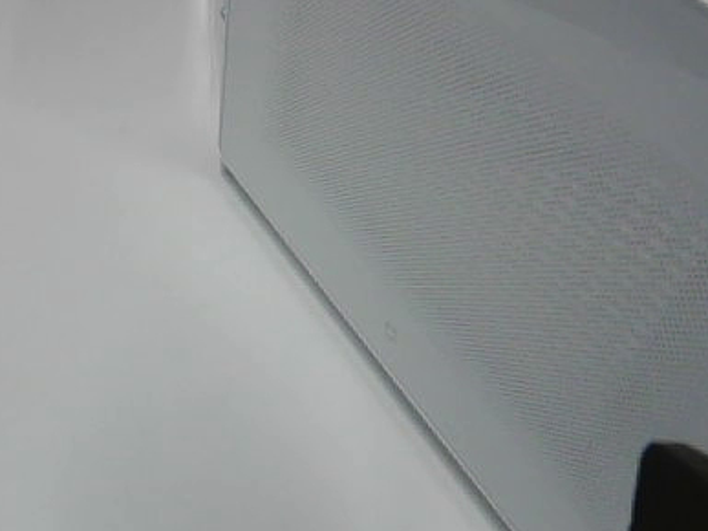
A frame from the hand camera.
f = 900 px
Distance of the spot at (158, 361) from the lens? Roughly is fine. I'd say 436 millimetres.
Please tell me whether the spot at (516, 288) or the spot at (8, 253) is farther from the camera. The spot at (8, 253) is the farther one.
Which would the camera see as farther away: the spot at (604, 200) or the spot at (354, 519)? The spot at (354, 519) is more distant.
